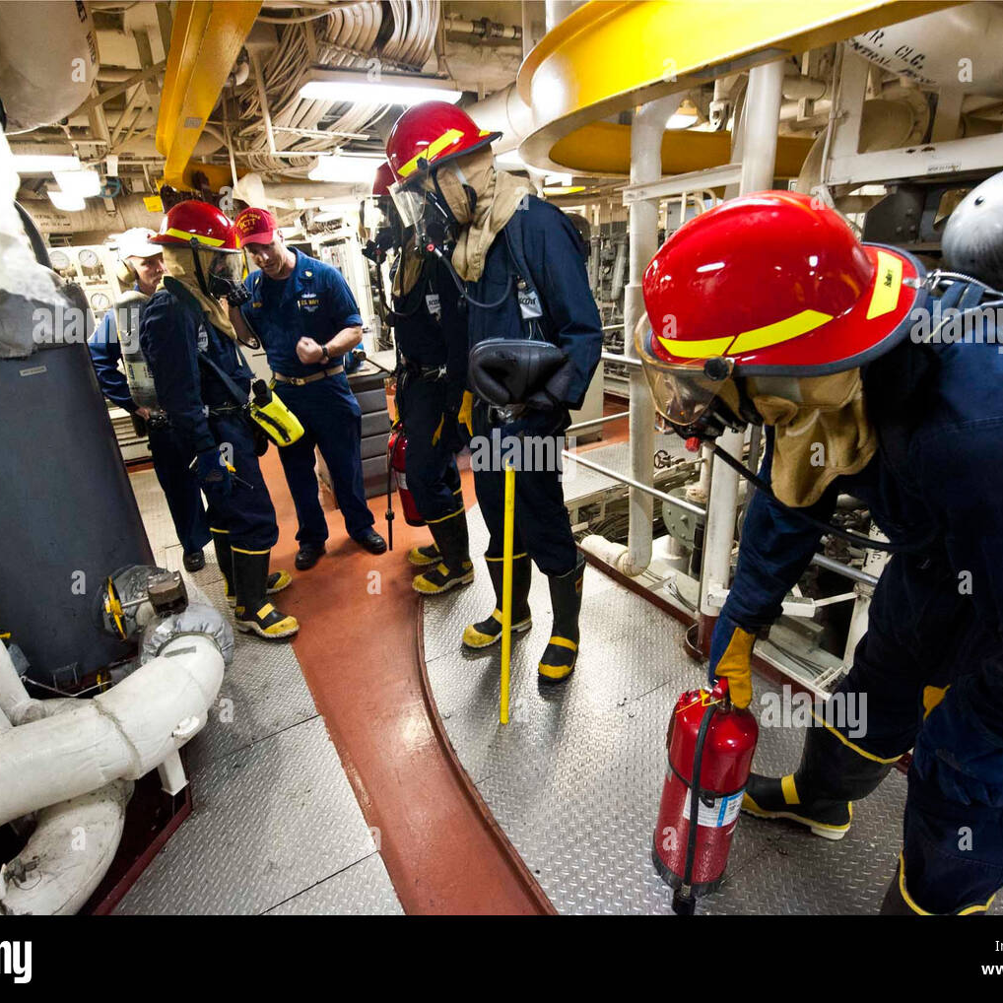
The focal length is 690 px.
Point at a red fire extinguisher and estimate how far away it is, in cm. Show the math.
Pixel: (702, 792)
Edges: (681, 914), (722, 679)
Span in pixels = sqrt((722 - 681)^2 + (914 - 679)^2) = 239 px
Physical span ≈ 44.3 cm
Distance = focal length * physical span / span in pixels = 690 * 44.3 / 239 = 127.9 cm
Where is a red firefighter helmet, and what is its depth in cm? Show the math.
Pixel: (767, 299)
Edges: (634, 334), (915, 260)
Span in pixels = sqrt((915 - 634)^2 + (334 - 260)^2) = 291 px
Physical span ≈ 39.1 cm
Distance = focal length * physical span / span in pixels = 690 * 39.1 / 291 = 92.7 cm
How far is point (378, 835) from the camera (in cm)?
164.9
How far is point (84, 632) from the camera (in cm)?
168.7
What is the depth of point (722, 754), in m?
1.243
